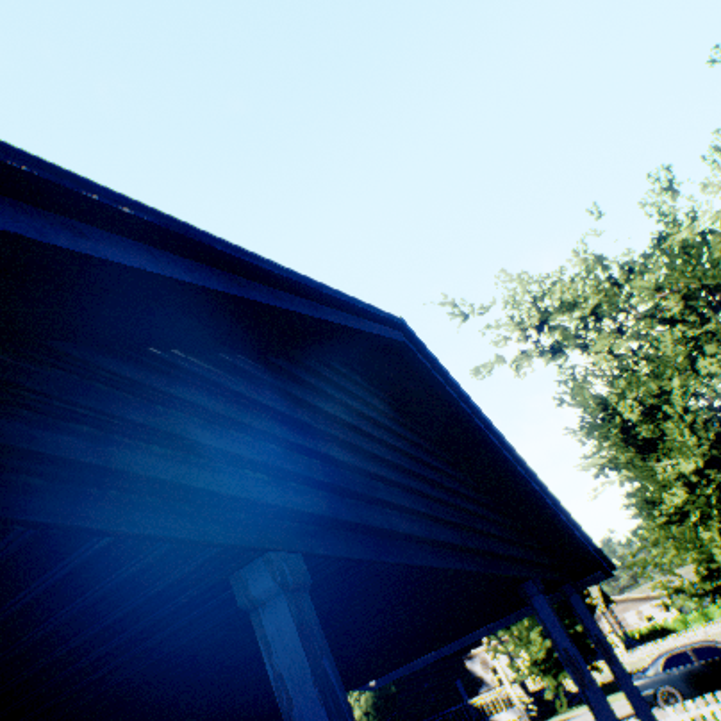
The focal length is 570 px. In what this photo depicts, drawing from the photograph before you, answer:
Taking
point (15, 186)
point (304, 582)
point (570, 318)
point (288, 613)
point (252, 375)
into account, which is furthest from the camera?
point (570, 318)

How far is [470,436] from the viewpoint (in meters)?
6.49

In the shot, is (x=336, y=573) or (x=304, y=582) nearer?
(x=304, y=582)

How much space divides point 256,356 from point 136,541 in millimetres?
1910

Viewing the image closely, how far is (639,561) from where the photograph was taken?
1460 centimetres

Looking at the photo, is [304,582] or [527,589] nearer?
[304,582]

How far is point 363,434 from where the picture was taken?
4387 mm

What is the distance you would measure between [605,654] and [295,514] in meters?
7.28

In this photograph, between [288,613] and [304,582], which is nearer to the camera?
[288,613]

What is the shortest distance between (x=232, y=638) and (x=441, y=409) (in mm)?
3549

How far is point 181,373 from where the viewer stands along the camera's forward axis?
8.54ft

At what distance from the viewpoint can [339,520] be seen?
10.1 ft

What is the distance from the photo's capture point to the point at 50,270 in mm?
1454

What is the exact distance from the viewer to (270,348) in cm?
357

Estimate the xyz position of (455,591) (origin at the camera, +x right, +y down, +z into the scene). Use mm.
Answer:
(850, 2089, 5039)

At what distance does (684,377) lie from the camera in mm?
16332

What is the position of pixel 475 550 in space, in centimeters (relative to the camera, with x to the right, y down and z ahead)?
(102, 171, 507)

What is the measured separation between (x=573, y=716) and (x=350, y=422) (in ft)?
84.6

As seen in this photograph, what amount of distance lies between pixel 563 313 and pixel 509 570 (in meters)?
7.26

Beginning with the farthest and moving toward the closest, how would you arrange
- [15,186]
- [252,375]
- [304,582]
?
[252,375] > [304,582] > [15,186]

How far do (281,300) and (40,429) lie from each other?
1349 mm

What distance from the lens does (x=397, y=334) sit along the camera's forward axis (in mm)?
5210

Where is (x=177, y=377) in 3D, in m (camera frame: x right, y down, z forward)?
(-0.84, 0.08, 2.56)
